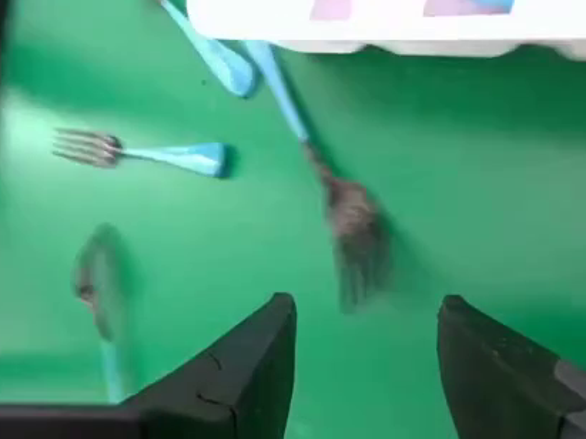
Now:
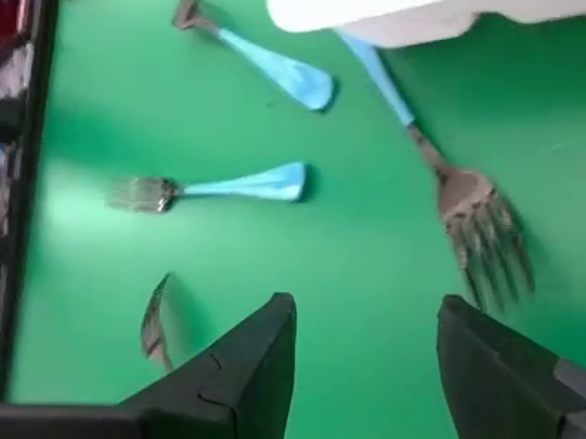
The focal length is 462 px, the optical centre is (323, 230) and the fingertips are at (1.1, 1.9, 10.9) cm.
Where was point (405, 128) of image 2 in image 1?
[301, 144]
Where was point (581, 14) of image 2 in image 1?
[443, 54]
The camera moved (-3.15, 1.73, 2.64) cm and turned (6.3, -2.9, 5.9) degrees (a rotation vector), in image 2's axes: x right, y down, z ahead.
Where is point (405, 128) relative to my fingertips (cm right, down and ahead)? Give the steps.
Same point in image 1: (301, 144)
Lens distortion: small
With the camera's turn undone = (301, 144) rotated by (-6.3, 2.9, -5.9) degrees = (319, 197)
Shift in x = 319 − 405 = -86 px
Pixels from centre = 319 − 323 = -4 px
Depth = (focal length × move right − pixels from centre × move ahead) ÷ shift = (462 × (-3.15) − (-4) × 2.64) ÷ (-86) = (-1455.3 − (-10.56)) ÷ (-86) = -1444.74 ÷ (-86) = 16.8 cm
Right of the camera = (x − centre x) × depth ÷ focal length = (405 − 323) × 16.8 ÷ 462 = 3.0 cm
Down from the camera = (y − centre y) × depth ÷ focal length = (128 − 230) × 16.8 ÷ 462 = -3.7 cm
From the fingertips = (right, down, depth) − fingertips = (3.0, -3.7, 16.8) − (1.1, 1.9, 10.9) = (1.9, -5.6, 5.9) cm
Would closing now pinch that exact spot? no
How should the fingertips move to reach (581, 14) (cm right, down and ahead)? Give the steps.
Same point in image 1: (443, 54)
Lens distortion: small
With the camera's turn undone = (443, 54) rotated by (-6.3, 2.9, -5.9) degrees = (448, 96)
Shift in x = 448 − 581 = -133 px
Pixels from centre = 448 − 323 = 125 px
Depth = (focal length × move right − pixels from centre × move ahead) ÷ shift = (462 × (-3.15) − 125 × 2.64) ÷ (-133) = (-1455.3 − 330) ÷ (-133) = -1785.3 ÷ (-133) = 13.4 cm
Right of the camera = (x − centre x) × depth ÷ focal length = (581 − 323) × 13.4 ÷ 462 = 7.5 cm
Down from the camera = (y − centre y) × depth ÷ focal length = (14 − 230) × 13.4 ÷ 462 = -6.3 cm
From the fingertips = (right, down, depth) − fingertips = (7.5, -6.3, 13.4) − (1.1, 1.9, 10.9) = (6.4, -8.2, 2.5) cm
Would closing now pinch that exact spot? no
